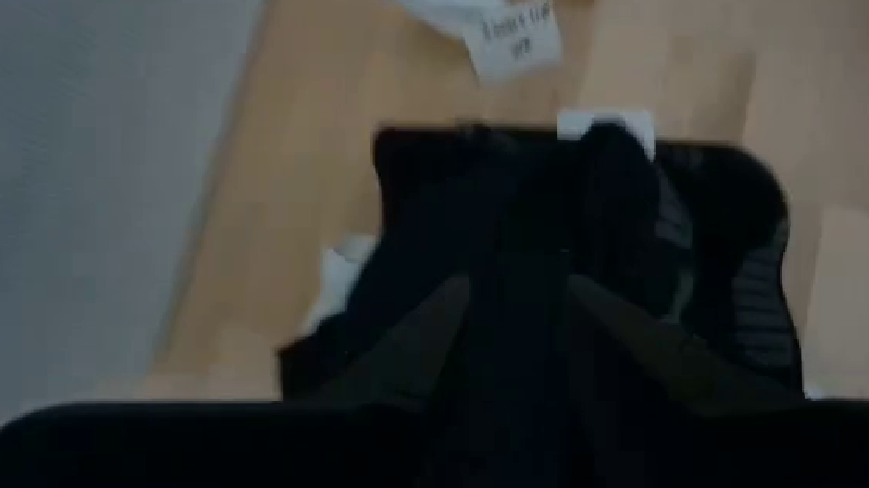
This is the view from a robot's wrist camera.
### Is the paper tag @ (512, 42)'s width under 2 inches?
Yes

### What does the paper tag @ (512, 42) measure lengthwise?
1.9 inches

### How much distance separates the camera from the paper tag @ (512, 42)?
10.8 inches

